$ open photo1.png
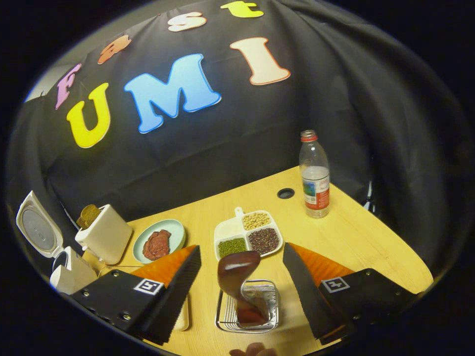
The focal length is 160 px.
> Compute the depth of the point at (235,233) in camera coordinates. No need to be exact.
37 centimeters
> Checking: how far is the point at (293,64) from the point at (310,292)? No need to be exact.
78 centimeters
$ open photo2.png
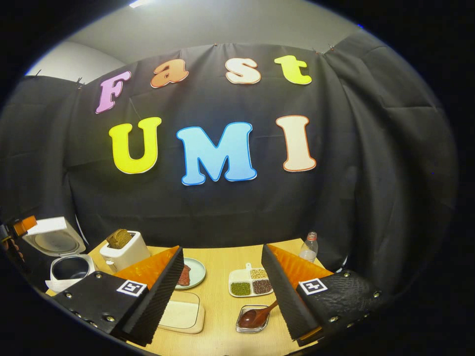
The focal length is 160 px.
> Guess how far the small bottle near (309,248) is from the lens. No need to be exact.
43 centimeters
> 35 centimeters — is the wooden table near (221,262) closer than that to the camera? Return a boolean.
false
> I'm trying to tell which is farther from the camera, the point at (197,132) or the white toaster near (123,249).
the point at (197,132)
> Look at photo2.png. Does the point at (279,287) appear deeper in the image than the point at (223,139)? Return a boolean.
false
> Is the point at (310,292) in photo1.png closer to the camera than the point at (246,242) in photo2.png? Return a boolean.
true
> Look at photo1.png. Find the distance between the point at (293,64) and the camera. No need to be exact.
48 centimeters
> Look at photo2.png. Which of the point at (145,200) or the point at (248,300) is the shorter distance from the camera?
the point at (248,300)
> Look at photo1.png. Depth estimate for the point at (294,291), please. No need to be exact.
20 centimeters
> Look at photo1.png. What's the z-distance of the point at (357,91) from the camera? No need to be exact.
41 centimeters
